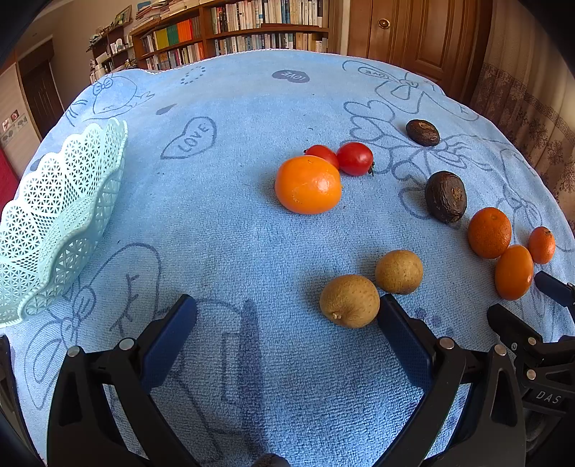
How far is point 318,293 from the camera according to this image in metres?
0.112

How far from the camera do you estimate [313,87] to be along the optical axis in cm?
27.5

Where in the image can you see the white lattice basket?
(54, 222)

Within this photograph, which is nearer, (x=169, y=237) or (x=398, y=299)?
(x=398, y=299)

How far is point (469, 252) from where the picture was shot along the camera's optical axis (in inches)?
4.83

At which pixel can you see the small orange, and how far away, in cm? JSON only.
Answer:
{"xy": [307, 184], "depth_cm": 12.1}

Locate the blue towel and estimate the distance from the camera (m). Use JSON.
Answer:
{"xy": [233, 234], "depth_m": 0.133}

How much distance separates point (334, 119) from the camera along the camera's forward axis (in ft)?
0.709

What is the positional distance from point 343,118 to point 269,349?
0.235 meters

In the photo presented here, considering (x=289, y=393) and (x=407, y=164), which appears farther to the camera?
(x=407, y=164)

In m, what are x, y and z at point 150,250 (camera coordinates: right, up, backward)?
(-0.089, -0.010, -0.126)

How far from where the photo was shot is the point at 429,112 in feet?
0.831

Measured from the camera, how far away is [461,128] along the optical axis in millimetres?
238

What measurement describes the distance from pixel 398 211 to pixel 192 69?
19.23 inches

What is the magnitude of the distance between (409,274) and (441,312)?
4.0cm

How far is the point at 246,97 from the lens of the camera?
0.252 meters

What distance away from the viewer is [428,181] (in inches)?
5.38

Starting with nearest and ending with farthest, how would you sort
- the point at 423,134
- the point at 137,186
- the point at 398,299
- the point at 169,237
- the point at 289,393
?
the point at 289,393, the point at 398,299, the point at 169,237, the point at 137,186, the point at 423,134

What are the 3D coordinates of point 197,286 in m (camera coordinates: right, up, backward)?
(-0.049, -0.028, -0.114)

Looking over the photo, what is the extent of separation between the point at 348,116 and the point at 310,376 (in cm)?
24.9
